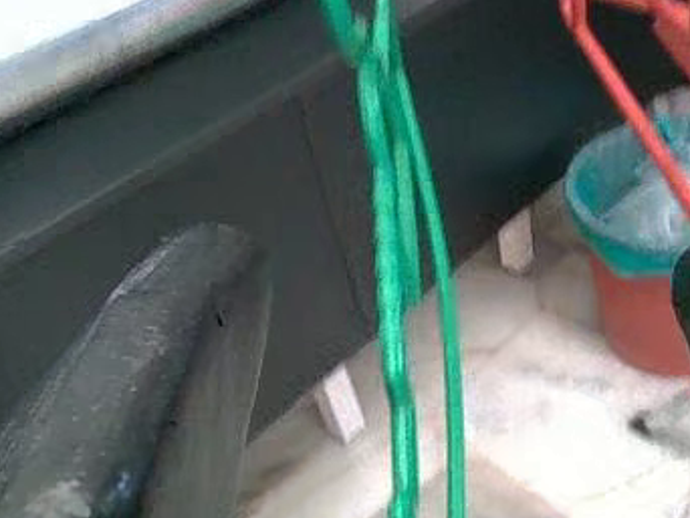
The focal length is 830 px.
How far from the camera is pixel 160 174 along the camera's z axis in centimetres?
67.0

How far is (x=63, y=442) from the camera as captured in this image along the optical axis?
0.062 m

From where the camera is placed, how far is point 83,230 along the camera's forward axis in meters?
0.647

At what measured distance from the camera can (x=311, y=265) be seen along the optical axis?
0.803 meters

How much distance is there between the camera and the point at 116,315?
2.96 inches

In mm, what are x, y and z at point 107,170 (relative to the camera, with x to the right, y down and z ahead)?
(-184, -70, 653)

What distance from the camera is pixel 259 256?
0.321 feet

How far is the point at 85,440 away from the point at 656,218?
0.970 metres

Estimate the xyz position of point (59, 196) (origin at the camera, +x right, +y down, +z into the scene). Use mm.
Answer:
(-215, -48, 638)

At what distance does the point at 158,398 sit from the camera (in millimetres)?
66

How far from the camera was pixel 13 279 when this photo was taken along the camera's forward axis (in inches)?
24.64

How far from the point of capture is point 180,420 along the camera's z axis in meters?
0.066

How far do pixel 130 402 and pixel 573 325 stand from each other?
112.9 centimetres

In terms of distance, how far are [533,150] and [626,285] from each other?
0.645 feet

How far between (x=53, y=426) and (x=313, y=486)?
1008mm

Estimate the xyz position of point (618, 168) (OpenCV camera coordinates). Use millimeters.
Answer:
(353, -117, 1019)
